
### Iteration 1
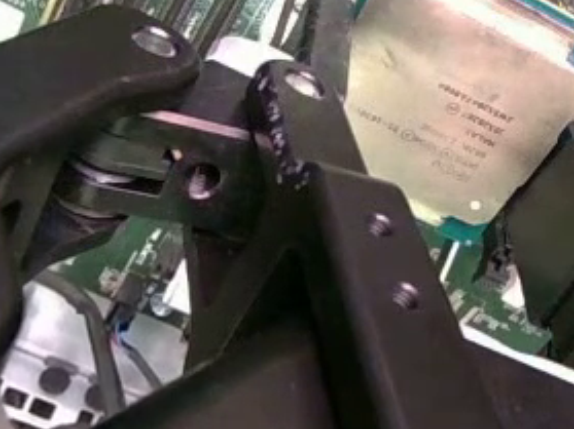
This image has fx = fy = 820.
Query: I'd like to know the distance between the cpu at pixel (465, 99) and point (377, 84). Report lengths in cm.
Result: 1.6 centimeters
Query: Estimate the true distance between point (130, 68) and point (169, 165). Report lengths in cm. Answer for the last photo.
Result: 1.4 centimeters
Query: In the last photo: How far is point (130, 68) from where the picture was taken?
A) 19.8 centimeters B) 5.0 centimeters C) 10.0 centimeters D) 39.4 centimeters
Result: C

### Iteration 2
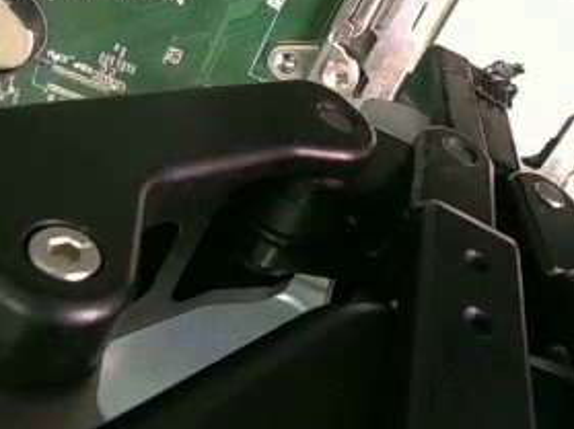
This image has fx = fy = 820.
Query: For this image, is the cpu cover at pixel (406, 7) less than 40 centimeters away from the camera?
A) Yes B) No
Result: A
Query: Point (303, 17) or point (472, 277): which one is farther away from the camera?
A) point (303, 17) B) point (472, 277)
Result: A

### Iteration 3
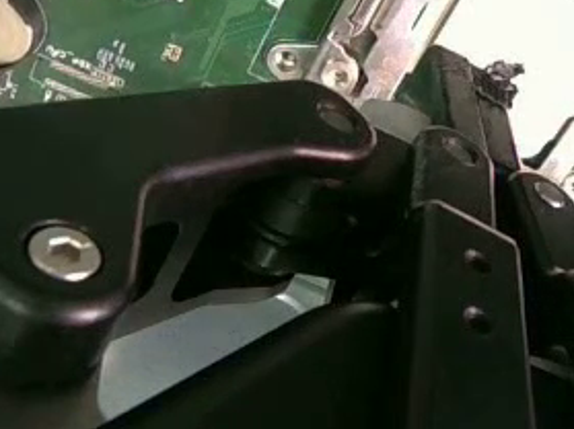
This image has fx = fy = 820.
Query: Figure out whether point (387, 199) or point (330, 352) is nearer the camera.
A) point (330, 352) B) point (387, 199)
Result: A
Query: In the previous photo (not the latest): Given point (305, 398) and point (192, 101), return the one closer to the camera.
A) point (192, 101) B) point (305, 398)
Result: B
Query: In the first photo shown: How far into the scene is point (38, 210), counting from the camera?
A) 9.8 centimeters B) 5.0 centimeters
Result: A
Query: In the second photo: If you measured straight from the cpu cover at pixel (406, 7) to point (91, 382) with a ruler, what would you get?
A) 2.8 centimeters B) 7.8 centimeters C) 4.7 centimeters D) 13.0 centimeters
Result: D
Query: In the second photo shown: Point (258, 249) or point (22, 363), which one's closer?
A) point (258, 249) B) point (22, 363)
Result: B
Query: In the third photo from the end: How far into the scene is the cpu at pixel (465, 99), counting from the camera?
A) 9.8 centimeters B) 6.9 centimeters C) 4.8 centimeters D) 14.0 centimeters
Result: D
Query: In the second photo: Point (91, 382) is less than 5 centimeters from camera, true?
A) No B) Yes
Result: A
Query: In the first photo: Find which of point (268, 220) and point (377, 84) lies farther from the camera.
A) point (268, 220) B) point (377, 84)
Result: B
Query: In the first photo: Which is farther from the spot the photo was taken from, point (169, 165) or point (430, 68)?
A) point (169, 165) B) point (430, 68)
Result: B
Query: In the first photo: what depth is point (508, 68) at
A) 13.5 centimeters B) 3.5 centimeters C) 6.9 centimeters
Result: A
